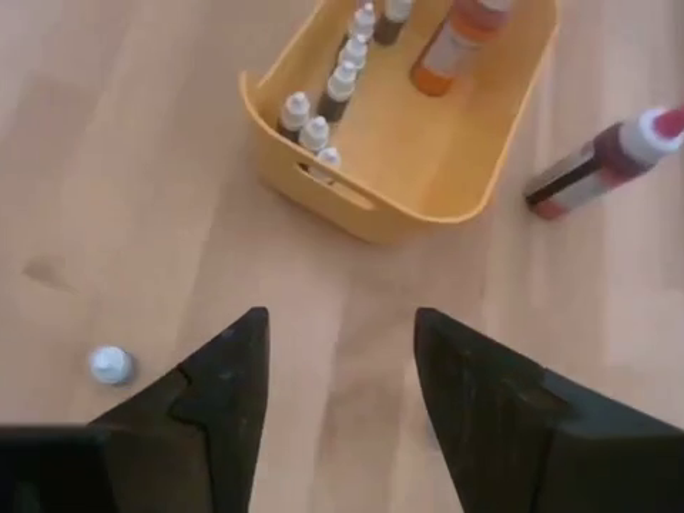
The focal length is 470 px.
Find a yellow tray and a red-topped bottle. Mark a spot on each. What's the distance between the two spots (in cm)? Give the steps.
Yellow tray: at (422, 144), depth ≈ 33.4 cm
Red-topped bottle: at (630, 147), depth ≈ 26.4 cm
Gap across the image ≈ 10.1 cm
Depth gap = 33.4 - 26.4 = 7.0 cm
Distance = √(gap across the image² + depth gap²) = √(10.1² + 7.0²) = 12.3 cm
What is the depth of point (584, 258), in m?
0.338
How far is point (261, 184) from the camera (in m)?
0.307
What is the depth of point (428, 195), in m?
0.317
